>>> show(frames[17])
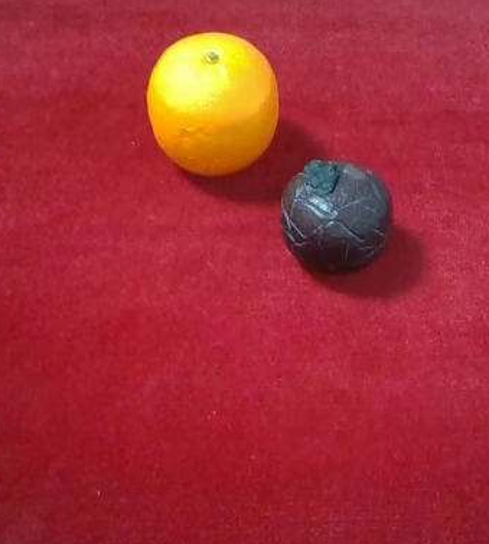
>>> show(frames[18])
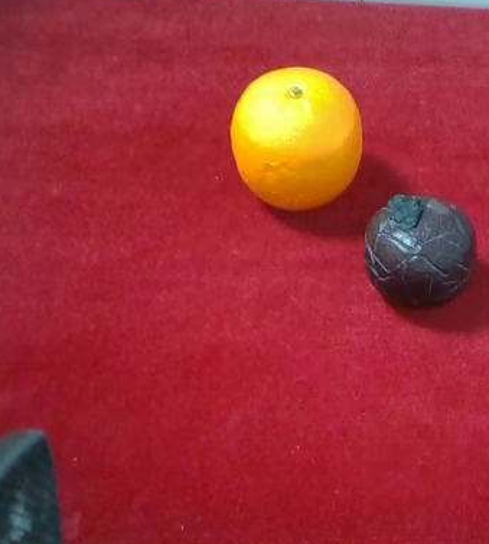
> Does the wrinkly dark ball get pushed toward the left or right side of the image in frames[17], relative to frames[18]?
Left
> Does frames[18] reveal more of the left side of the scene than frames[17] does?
Yes
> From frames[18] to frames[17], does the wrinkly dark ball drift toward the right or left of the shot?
Left
